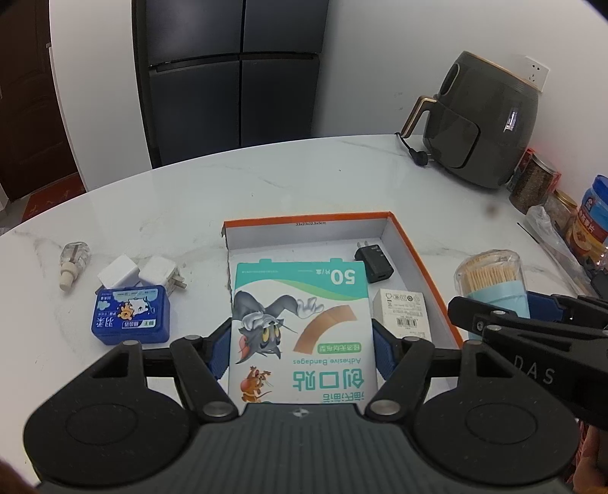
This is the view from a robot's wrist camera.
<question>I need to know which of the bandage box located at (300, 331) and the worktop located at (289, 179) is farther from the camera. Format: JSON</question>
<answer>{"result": "worktop"}</answer>
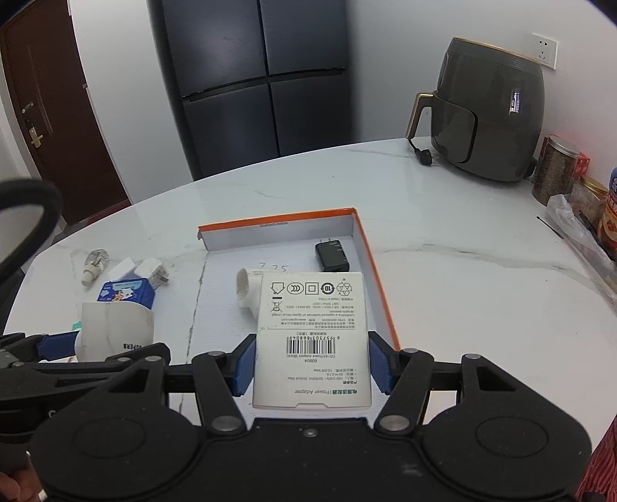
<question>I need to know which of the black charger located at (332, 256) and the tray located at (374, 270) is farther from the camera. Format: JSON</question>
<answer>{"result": "black charger"}</answer>
